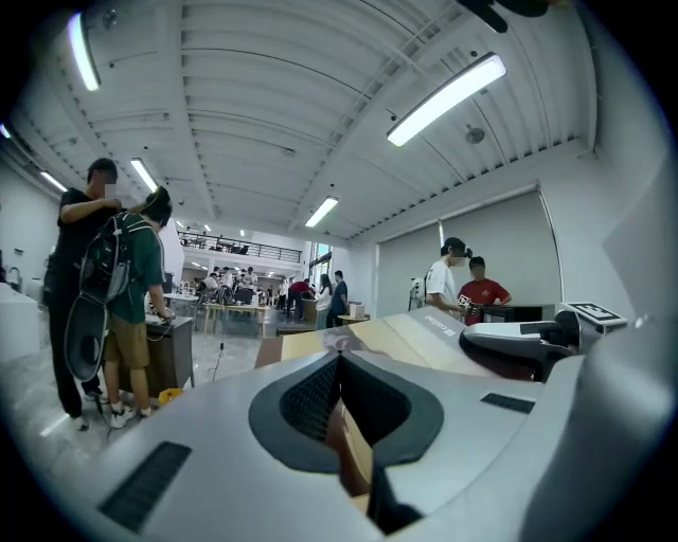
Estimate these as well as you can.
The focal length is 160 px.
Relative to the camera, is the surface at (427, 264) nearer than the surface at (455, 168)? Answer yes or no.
no

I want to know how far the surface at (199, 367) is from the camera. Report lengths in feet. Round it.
5 ft

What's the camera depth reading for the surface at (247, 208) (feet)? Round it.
10 ft

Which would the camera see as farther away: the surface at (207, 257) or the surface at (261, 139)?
the surface at (207, 257)

